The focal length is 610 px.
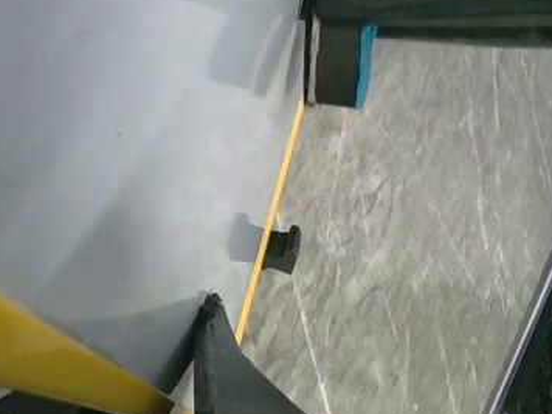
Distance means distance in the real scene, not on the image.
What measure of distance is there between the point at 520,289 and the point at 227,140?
0.441 m

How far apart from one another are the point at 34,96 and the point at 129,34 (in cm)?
2.7

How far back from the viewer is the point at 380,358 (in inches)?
14.85

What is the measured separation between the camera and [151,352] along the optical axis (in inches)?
4.59

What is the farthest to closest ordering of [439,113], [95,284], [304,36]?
[439,113] → [304,36] → [95,284]

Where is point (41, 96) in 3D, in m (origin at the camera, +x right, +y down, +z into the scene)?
(-0.033, -0.016, 0.083)

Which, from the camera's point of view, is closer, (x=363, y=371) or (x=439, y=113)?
(x=363, y=371)

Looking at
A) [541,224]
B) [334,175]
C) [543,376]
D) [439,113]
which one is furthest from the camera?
[541,224]

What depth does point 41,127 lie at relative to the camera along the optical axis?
0.274 feet

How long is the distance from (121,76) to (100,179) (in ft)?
0.059

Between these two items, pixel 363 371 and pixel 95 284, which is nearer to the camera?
pixel 95 284

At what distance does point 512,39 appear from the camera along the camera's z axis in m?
0.220

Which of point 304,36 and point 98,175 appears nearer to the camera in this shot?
point 98,175

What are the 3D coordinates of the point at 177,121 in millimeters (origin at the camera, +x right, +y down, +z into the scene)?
(-20, -17, 124)

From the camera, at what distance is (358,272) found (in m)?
0.367

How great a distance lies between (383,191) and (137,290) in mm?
297

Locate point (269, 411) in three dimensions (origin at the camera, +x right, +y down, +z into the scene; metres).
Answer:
(-0.001, 0.028, 0.083)

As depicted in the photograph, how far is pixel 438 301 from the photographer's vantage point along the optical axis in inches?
16.97

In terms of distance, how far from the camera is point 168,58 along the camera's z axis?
4.59 inches

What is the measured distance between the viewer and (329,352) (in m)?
0.342

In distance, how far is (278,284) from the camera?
314 mm

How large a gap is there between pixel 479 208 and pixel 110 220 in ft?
1.389

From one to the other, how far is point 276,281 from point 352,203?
80 mm
